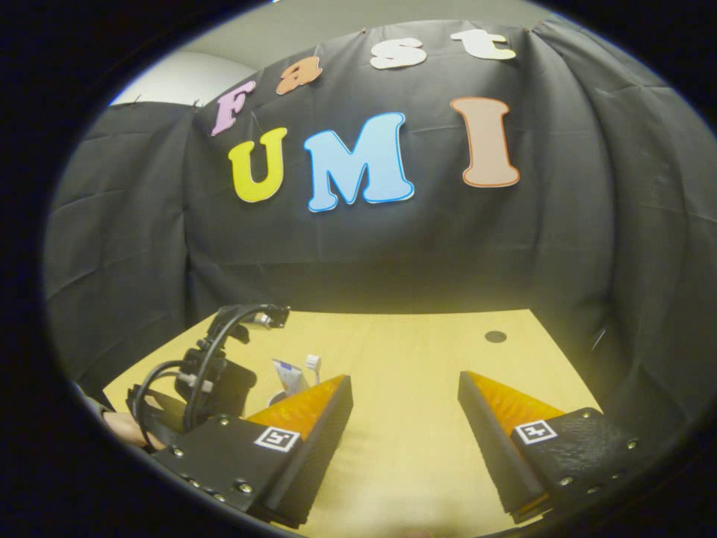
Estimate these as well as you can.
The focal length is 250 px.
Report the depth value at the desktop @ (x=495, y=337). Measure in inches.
18.8 inches
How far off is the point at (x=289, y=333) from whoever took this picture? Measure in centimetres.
63.3 centimetres
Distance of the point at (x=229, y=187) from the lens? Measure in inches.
34.8 inches
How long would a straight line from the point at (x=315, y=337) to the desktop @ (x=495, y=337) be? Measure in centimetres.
45.5 centimetres
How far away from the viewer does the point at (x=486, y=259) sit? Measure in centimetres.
58.0 centimetres
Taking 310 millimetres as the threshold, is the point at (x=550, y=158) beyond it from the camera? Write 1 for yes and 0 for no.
1
